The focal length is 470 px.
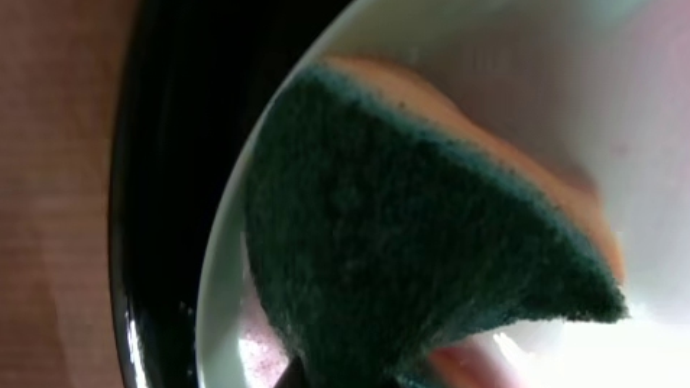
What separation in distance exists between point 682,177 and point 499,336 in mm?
52

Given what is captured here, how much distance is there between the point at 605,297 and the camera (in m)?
0.099

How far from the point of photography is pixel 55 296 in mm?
114

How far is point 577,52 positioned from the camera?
0.318 feet

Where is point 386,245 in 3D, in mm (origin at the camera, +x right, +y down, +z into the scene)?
(8, 10, 87)

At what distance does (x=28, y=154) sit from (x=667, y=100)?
13.8 centimetres

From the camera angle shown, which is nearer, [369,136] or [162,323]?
[369,136]

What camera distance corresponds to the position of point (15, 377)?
0.402 feet

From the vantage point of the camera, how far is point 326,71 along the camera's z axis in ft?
0.291

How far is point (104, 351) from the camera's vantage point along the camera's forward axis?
11.8 cm

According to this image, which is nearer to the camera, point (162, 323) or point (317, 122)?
point (317, 122)

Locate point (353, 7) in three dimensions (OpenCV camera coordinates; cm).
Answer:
(0.2, -3.6, 9.2)

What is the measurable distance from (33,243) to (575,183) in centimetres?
12.6

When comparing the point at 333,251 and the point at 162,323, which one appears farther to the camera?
the point at 162,323

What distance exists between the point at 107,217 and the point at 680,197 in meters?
0.127

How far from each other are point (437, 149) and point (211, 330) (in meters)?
0.066

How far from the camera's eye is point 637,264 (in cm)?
10.7

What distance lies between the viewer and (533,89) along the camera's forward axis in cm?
9.9

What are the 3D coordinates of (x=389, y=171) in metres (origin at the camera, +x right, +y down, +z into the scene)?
(0.008, -0.004, 0.087)

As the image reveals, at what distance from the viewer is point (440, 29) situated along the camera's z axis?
0.312ft

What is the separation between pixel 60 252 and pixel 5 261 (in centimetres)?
1.6
